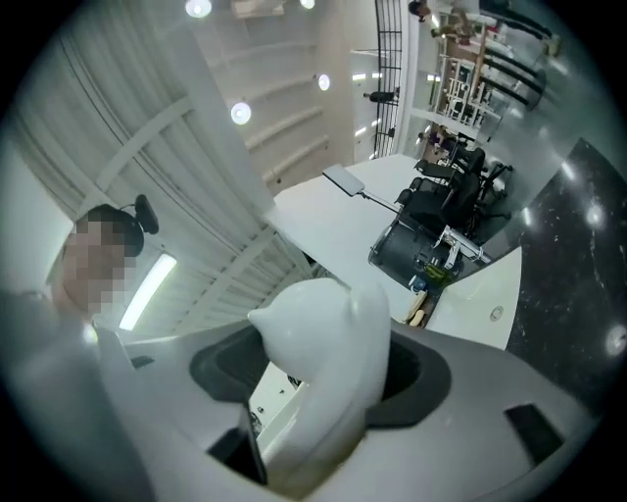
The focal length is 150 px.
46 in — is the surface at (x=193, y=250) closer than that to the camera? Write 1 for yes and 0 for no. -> 0
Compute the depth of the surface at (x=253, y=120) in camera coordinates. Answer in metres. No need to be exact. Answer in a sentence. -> The surface at (x=253, y=120) is at a depth of 3.59 m.
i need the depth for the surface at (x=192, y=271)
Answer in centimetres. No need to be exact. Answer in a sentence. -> From the viewpoint of this photo, the surface at (x=192, y=271) is 183 cm away.
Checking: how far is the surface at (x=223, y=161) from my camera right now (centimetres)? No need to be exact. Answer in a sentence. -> In camera coordinates, the surface at (x=223, y=161) has a depth of 128 cm.
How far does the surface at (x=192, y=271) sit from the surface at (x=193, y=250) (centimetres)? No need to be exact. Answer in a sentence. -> Between the surface at (x=193, y=250) and the surface at (x=192, y=271), the distance is 40 cm.
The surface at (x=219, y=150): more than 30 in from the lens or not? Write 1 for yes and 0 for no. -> 1
